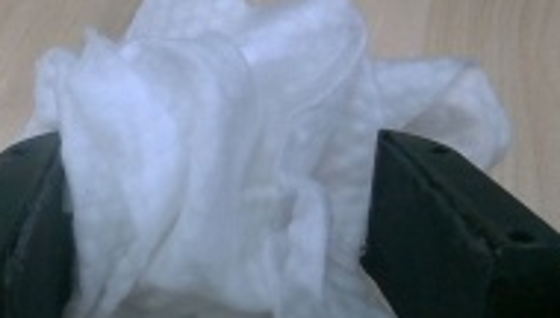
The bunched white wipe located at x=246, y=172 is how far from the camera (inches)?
It's roughly 3.6in from the lens.
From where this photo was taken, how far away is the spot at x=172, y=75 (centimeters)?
9.1cm from the camera.
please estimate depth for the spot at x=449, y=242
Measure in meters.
It's roughly 0.078m from the lens.
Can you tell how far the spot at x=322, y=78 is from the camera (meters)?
0.104m, roughly.
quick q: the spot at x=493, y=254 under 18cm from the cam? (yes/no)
Yes
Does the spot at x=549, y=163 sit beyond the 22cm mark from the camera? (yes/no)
No
